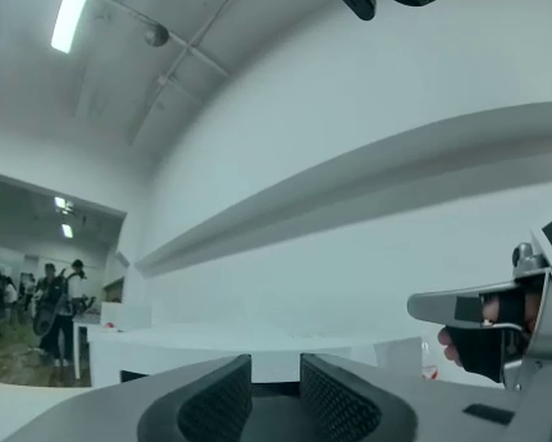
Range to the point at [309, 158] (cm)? 63.8 cm
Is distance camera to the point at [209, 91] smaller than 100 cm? No
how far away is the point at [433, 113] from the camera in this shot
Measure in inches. 16.4 in
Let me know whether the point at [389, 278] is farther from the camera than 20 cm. Yes
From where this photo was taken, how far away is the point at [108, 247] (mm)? 4330 mm
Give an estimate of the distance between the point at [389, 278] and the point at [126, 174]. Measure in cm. 287.1 cm
